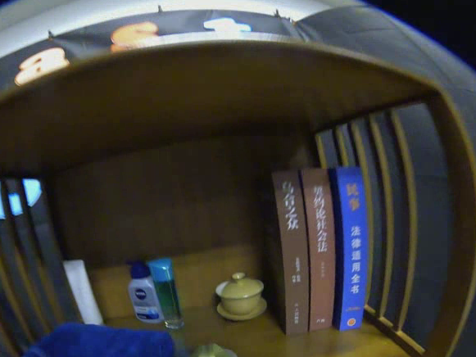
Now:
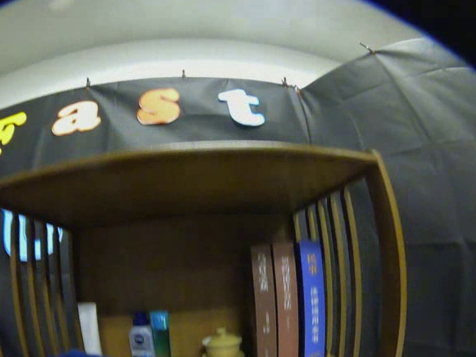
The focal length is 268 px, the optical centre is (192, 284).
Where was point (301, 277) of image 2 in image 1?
[339, 212]
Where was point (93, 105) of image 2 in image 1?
[59, 50]
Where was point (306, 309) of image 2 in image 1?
[345, 252]
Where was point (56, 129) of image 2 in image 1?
[19, 80]
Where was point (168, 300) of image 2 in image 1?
[169, 242]
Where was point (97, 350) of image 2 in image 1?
[94, 312]
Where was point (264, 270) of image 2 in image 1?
[291, 204]
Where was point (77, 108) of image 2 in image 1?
[40, 57]
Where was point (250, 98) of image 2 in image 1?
[240, 26]
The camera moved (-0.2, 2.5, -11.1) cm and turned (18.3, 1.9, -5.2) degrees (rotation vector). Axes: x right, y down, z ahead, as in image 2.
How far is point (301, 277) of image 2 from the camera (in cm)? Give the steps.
In image 1: (339, 212)
Lens distortion: too large to triangulate
Depth by eye ≈ 42.6 cm
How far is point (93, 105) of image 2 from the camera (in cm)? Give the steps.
In image 1: (59, 50)
Lens distortion: too large to triangulate
Depth by eye ≈ 95.0 cm
